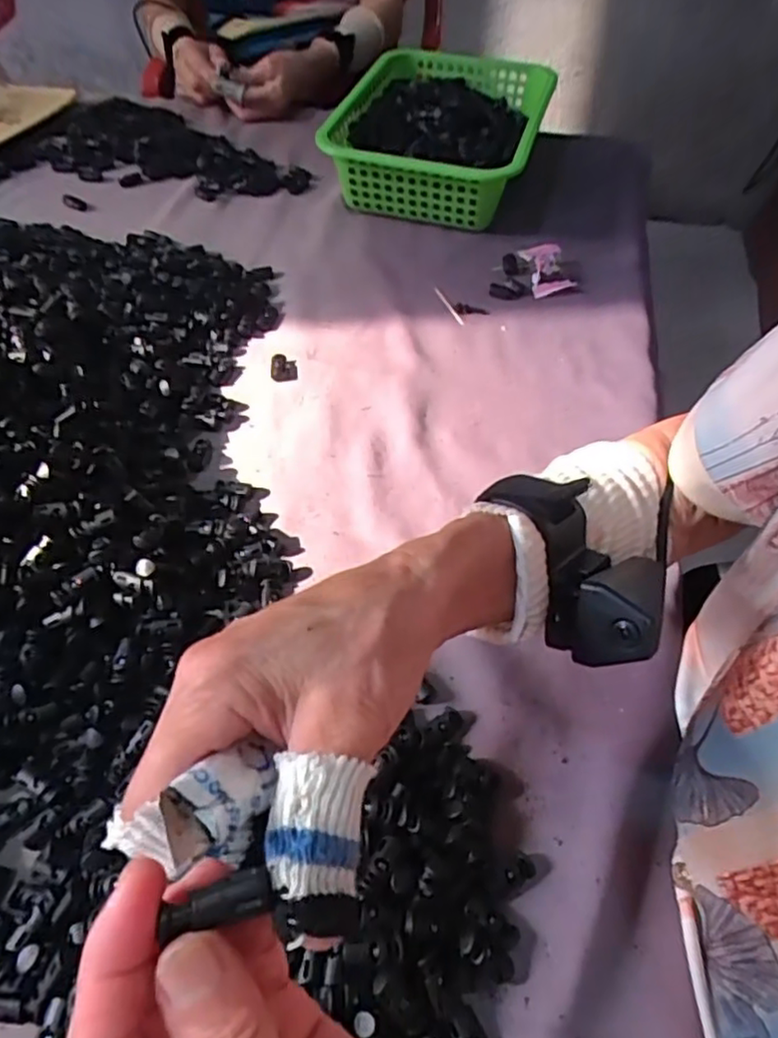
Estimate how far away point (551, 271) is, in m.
0.662
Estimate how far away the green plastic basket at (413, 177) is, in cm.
78.7
